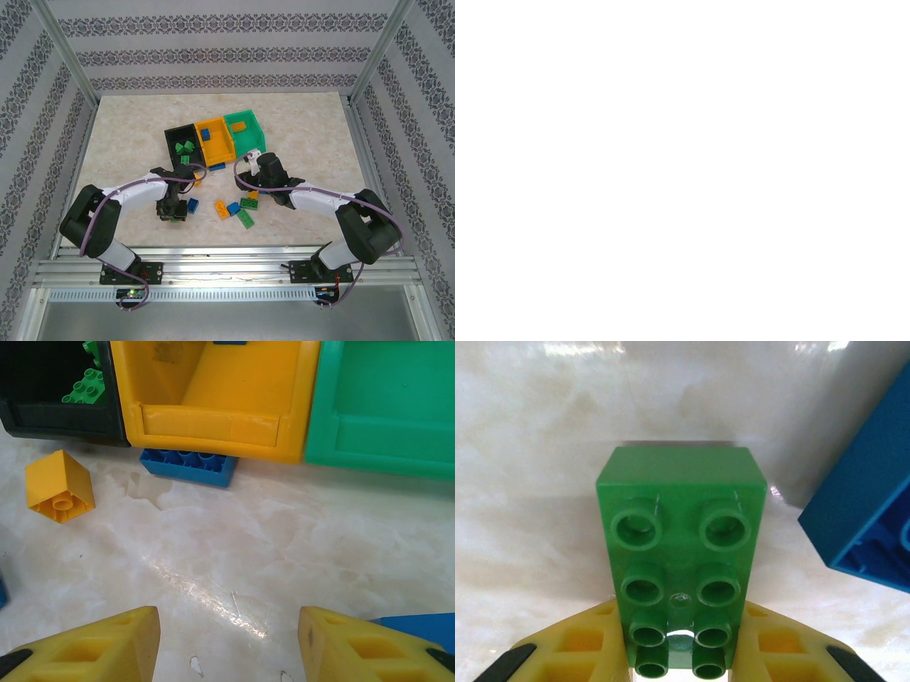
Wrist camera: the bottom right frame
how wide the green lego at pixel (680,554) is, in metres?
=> That'd be about 0.032 m.
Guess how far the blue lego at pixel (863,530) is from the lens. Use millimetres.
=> Roughly 55 mm from the viewpoint.
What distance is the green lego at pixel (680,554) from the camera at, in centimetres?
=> Maybe 6.2 cm.
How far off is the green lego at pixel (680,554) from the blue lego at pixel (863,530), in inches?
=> About 1.5 in, straight-line.
